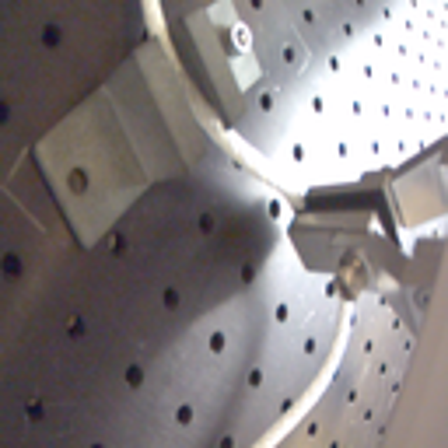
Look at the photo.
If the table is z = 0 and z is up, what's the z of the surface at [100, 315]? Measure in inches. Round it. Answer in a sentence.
Its height is 0 in.
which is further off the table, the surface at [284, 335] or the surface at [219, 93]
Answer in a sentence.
It's the surface at [219, 93].
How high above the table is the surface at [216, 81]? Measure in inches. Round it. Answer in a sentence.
It's 1 in up.
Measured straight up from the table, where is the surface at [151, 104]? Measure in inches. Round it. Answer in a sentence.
Its height is 1 in.
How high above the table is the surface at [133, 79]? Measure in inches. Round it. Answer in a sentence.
Its height is 1 in.
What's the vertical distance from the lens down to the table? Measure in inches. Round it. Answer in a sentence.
It's 5 in up.
